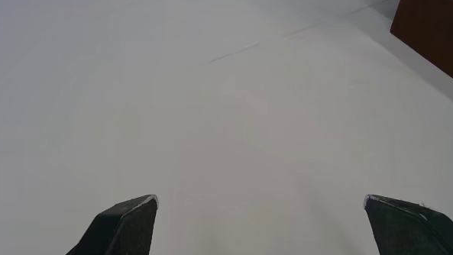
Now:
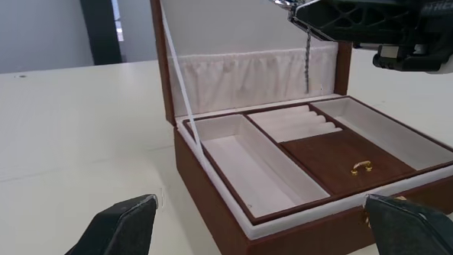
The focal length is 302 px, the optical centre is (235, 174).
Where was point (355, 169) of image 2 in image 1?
out of view
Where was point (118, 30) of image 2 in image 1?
out of view
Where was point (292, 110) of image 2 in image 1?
out of view
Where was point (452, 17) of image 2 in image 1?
out of view
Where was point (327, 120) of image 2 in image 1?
out of view
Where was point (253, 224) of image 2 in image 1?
out of view
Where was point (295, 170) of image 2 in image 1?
out of view
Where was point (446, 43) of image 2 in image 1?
out of view
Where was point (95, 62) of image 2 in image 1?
out of view
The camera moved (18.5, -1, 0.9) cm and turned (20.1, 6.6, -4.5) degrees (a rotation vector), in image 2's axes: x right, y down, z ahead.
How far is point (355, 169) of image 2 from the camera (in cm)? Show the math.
Match in image 1: out of view, so can't triangulate
Depth ≈ 22.6 cm
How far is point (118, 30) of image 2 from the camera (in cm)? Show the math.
Match in image 1: out of view, so can't triangulate
Depth ≈ 79.4 cm
